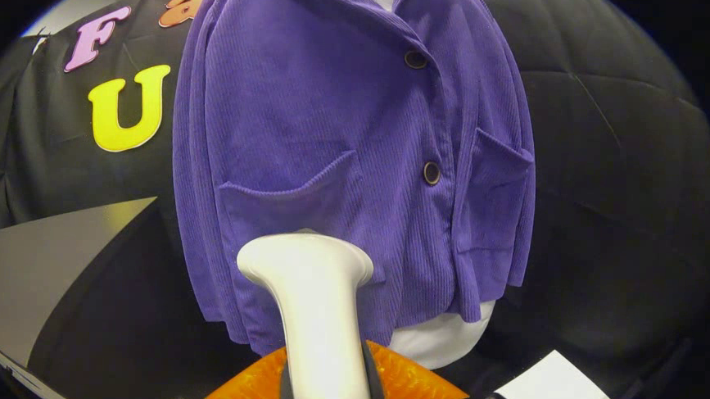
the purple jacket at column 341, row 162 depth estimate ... 0.223 m
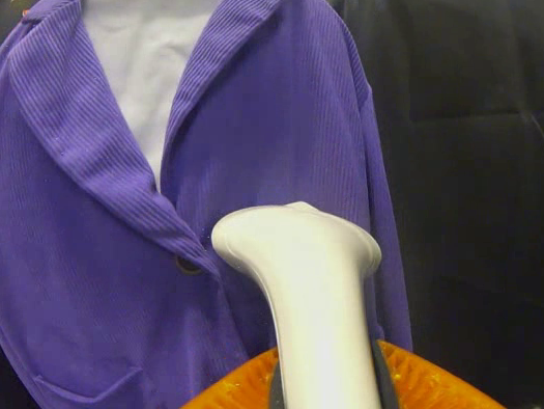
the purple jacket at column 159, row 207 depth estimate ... 0.204 m
